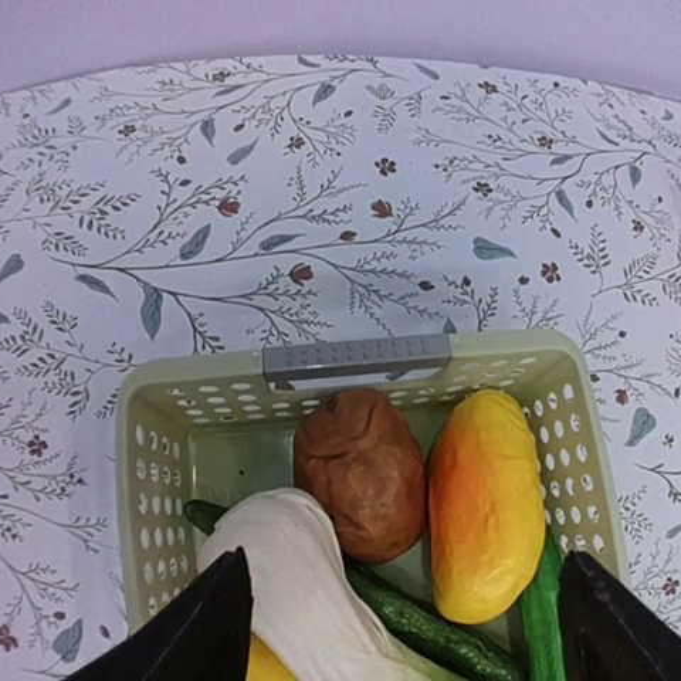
Input: To center the gripper on the basket at <207, 424>, go left or right?
Output: left
Input: Distance the end effector must still advance to draw even with the orange-yellow fruit at <485, 507>? Answer in centimeters. Number only.
Output: 9.0
Input: Operator question: how far should I jog the arm left/right and up/down to center on the cucumber at <539, 613>? Answer in centimeters.
Output: 6.8 to the right, then 13.1 down
Input: what sideways move puts the gripper in line with the orange-yellow fruit at <485, 507>? Answer in centimeters.
Output: 3.6 to the right
